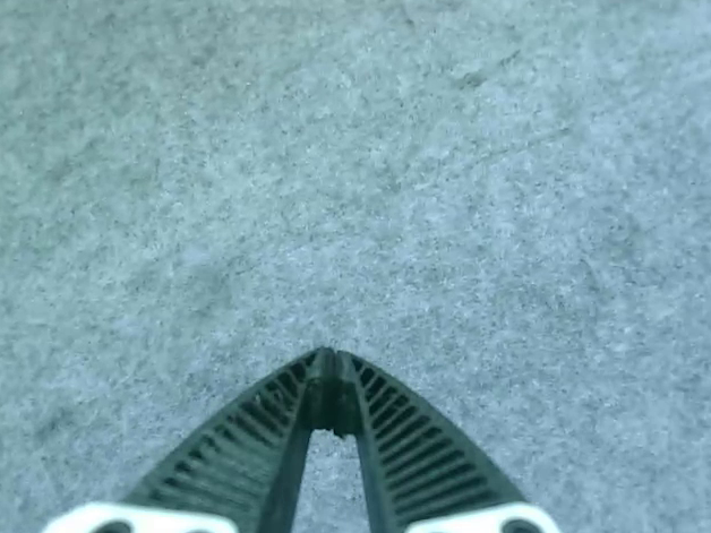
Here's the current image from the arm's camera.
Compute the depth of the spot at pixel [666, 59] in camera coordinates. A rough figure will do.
8 inches

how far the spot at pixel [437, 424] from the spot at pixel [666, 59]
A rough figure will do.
8 inches

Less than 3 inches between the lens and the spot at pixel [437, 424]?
No

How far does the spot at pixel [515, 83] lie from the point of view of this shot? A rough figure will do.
9 inches

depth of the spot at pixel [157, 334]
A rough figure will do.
8 inches

